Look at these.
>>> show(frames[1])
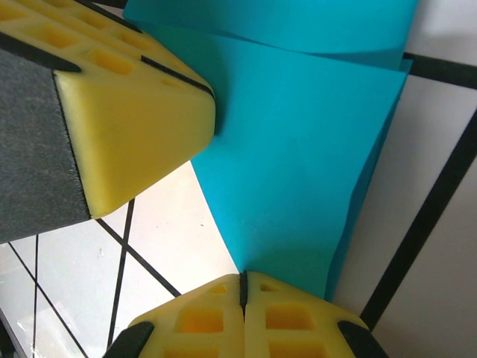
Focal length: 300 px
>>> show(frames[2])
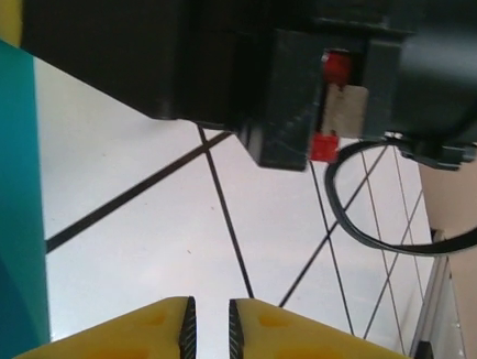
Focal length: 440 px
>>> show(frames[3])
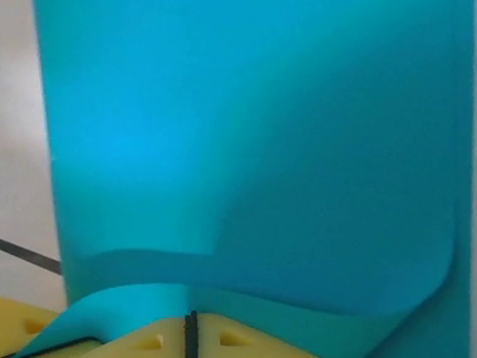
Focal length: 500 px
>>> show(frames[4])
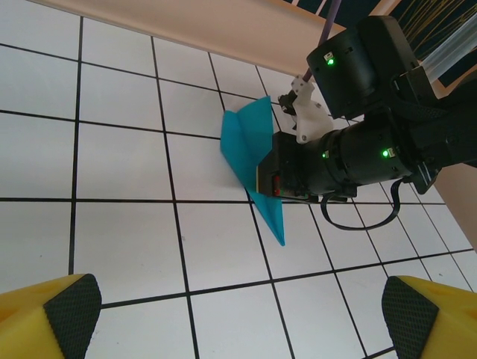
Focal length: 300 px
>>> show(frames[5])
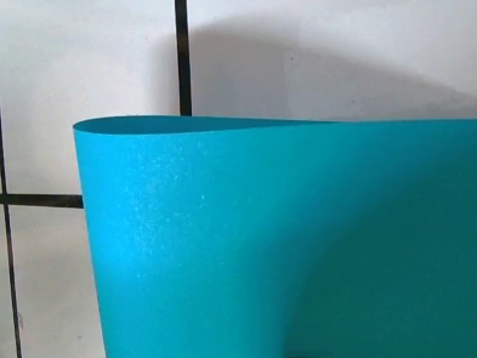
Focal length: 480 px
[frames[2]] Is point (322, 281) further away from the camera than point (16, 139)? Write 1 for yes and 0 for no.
1
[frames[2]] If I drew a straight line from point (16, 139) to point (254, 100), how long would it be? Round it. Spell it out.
seven centimetres
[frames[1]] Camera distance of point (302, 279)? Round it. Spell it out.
eight centimetres
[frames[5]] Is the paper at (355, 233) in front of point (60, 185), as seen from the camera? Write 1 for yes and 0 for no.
1
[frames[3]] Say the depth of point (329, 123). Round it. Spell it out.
eight centimetres
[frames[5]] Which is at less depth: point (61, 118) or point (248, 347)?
point (248, 347)
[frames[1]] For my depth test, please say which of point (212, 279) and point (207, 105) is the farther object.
point (212, 279)
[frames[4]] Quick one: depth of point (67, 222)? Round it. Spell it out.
twenty-seven centimetres
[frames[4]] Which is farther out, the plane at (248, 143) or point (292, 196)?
the plane at (248, 143)
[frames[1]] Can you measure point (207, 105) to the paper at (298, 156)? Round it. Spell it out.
three centimetres
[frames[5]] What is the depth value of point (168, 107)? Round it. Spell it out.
twelve centimetres
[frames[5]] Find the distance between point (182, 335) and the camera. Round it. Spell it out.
ten centimetres
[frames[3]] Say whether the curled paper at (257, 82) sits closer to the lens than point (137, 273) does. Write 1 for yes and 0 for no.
1
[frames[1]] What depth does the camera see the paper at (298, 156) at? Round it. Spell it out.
seven centimetres
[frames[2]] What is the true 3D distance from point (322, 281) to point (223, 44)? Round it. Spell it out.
twenty-three centimetres
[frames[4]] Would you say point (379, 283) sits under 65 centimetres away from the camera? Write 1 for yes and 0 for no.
1
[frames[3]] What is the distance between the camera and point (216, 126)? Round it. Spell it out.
nine centimetres
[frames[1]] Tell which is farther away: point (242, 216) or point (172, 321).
point (242, 216)
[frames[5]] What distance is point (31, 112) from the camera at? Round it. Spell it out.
sixteen centimetres
